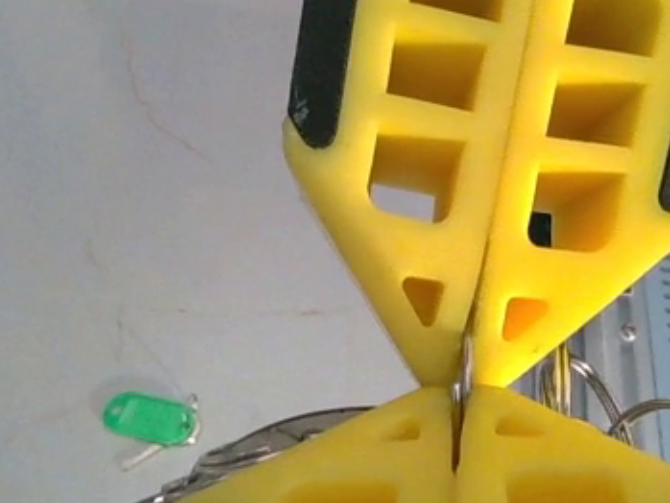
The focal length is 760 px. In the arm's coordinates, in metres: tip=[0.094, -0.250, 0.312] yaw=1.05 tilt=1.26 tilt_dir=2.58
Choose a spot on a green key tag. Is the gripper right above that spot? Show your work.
Green key tag: at (150, 415)
Spot straight below the gripper: (457, 429)
Offset right in the picture ≈ -0.130 m
Offset up in the picture ≈ 0.144 m
Picture right, in the arm's axes = (cos(yaw), sin(yaw)) = (cos(1.05), sin(1.05)) = (0.498, 0.867)
Picture up, in the arm's axes = (-sin(yaw), cos(yaw)) = (-0.867, 0.498)
Move = offset right × picture right + offset up × picture up = -0.130 × (0.498, 0.867) + 0.144 × (-0.867, 0.498) = (-0.190, -0.041) m
Goal = tip + move = (0.094, -0.250) + (-0.190, -0.041) = (-0.096, -0.291) m
Distance to move = √((-0.190)² + (-0.041)²) = 0.194 m
Lined up (within 0.02 m)? 0.194 ≥ 0.02, so no
